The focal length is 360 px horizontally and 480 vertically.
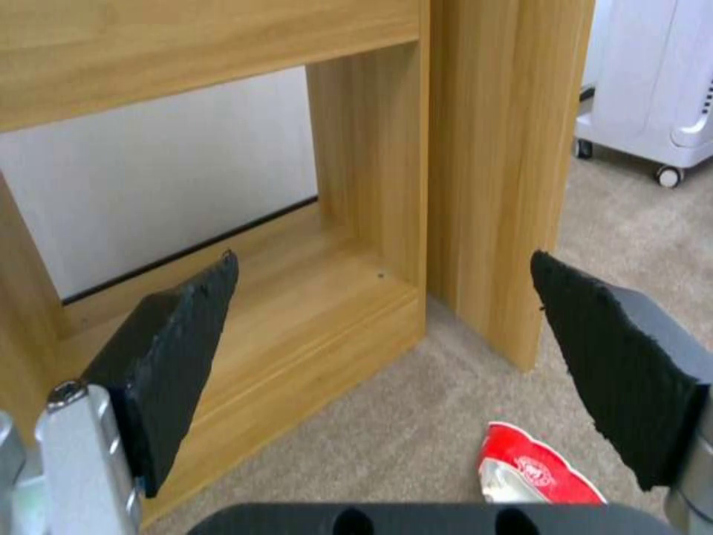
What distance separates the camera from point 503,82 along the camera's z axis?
486mm

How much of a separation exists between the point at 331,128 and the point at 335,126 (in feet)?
0.051

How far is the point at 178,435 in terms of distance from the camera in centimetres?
8.2

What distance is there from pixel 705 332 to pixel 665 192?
49.2cm

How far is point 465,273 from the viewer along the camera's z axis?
0.652 metres

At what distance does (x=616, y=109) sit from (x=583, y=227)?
0.383 metres

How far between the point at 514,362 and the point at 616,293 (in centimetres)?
56.3

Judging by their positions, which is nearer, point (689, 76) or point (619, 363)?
point (619, 363)

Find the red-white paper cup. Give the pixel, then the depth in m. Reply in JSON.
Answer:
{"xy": [532, 472], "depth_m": 0.429}

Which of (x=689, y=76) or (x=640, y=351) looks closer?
(x=640, y=351)

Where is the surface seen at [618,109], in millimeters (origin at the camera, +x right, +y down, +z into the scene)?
(772, -340, 1047)

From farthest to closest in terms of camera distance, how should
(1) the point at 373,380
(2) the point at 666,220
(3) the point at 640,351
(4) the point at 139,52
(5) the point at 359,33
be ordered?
(2) the point at 666,220, (1) the point at 373,380, (5) the point at 359,33, (4) the point at 139,52, (3) the point at 640,351

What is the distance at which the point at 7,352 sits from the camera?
0.429 metres

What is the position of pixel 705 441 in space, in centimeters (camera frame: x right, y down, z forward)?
(6.7, 2.6, 6.8)

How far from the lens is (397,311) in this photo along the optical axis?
2.030 feet

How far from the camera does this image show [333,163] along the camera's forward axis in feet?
2.551

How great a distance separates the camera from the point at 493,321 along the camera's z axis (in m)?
0.623

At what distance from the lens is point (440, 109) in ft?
1.969
